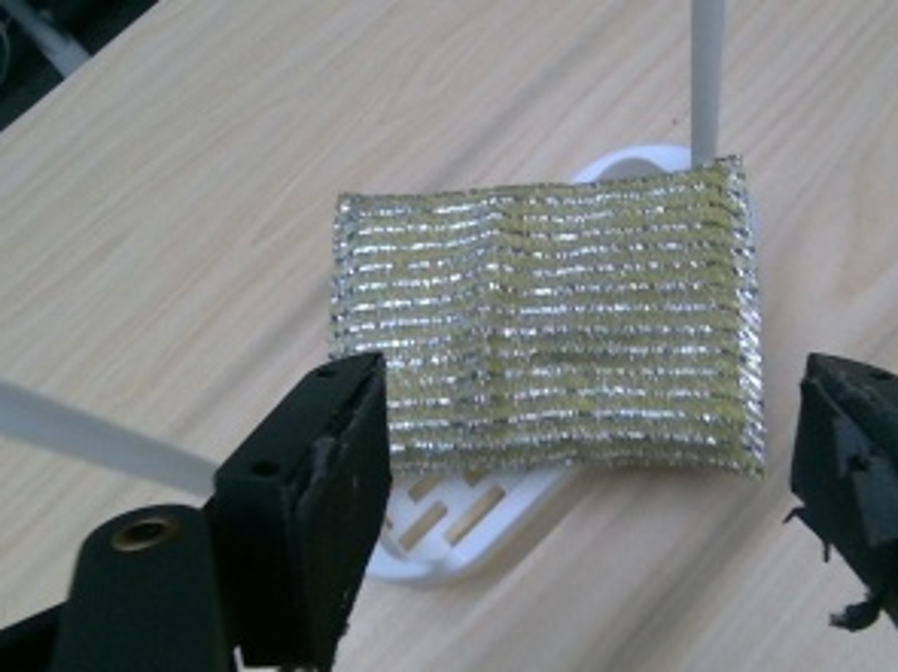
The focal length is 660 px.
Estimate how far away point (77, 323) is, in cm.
26.9
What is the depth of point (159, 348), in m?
0.256
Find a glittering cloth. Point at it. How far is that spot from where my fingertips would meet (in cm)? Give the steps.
Where the fingertips would meet: at (592, 409), depth ~ 11.4 cm
Glittering cloth: at (552, 302), depth ~ 18.4 cm
Ahead = object depth - fingertip depth = 18.4 - 11.4 = 7.0 cm
Right of the fingertips ~ -0.5 cm
Down from the fingertips ~ -2.5 cm
Distance = sqrt(ahead**2 + right**2 + down**2) = sqrt(7.0**2 + (-0.5)**2 + (-2.5)**2) = 7.4 cm
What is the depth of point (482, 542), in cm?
18.9
